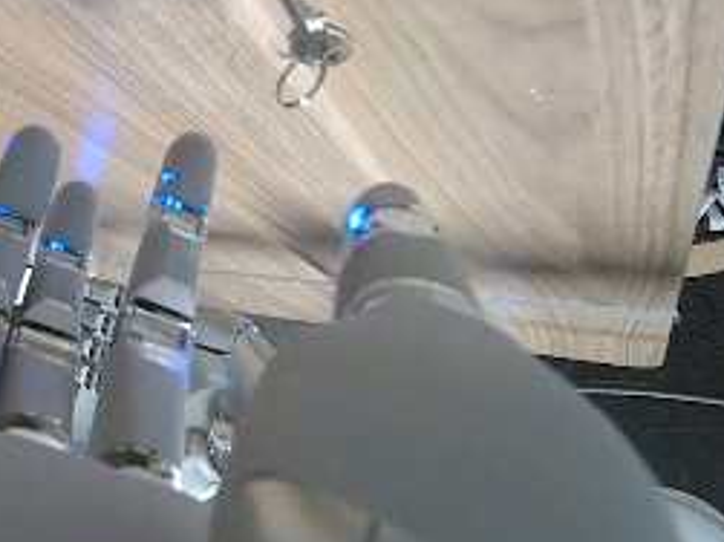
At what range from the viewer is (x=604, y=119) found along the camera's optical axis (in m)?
0.24

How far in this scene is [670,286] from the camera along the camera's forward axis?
41.0 centimetres

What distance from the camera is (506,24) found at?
191mm

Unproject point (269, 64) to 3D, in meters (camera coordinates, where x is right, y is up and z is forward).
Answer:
(-0.032, 0.064, 0.218)

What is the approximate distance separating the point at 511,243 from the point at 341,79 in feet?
0.58

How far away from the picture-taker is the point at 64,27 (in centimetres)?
20.1

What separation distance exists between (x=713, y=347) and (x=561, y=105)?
1748 millimetres

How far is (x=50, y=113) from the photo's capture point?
27.5cm

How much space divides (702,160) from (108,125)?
0.730 feet

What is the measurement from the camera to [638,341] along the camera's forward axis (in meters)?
0.56

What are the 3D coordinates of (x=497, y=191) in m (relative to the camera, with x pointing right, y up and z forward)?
(0.051, 0.031, 0.307)

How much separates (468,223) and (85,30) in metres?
0.21

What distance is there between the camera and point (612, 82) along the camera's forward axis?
0.710 feet

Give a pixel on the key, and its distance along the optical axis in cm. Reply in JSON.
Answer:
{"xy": [310, 36], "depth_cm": 19.6}

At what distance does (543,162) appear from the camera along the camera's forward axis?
273 millimetres
